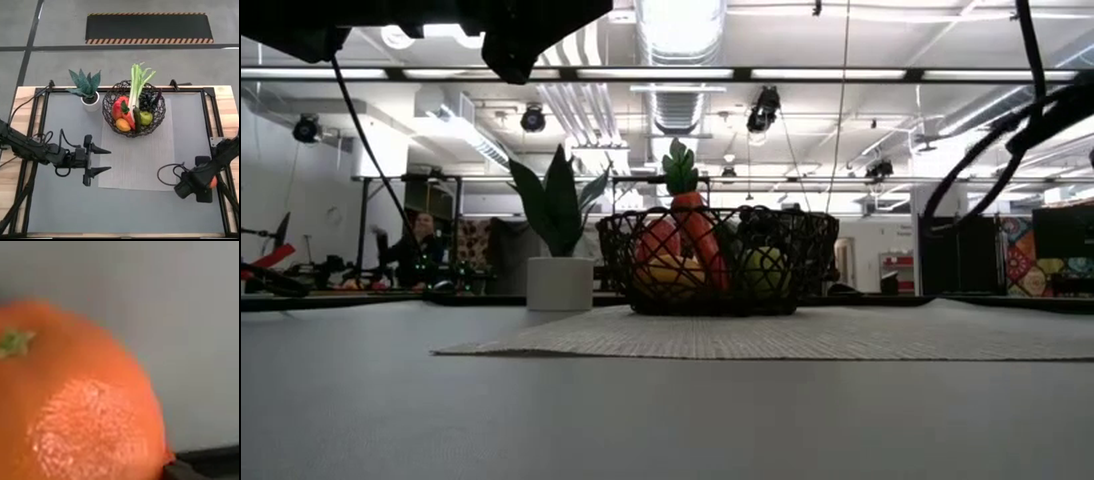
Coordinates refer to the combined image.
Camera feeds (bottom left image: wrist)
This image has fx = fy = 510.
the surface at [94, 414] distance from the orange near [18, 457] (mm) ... 16
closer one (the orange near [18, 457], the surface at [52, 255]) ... orange near [18, 457]
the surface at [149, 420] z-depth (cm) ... 10.4
